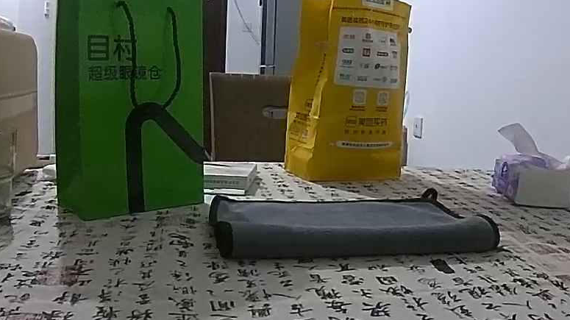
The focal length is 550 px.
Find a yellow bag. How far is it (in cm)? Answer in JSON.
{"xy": [354, 37], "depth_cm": 82.3}
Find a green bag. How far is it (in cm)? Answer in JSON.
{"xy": [129, 150], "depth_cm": 63.9}
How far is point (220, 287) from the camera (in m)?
0.443
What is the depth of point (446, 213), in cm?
65.0
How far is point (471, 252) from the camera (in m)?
0.547
